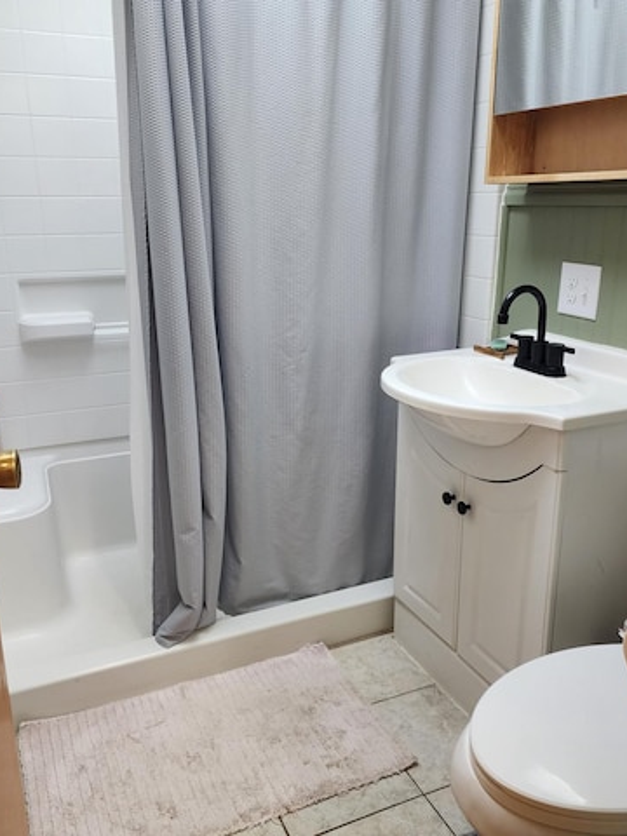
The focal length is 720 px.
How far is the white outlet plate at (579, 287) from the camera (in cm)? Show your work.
Endpoints: (582, 263), (576, 317)
Physical size ≈ 13.4 cm
Size in the image = sqrt((582 - 576)^2 + (317 - 263)^2) = 54 px
Depth = focal length * physical size / size in the image = 720 * 13.4 / 54 = 178.7 cm
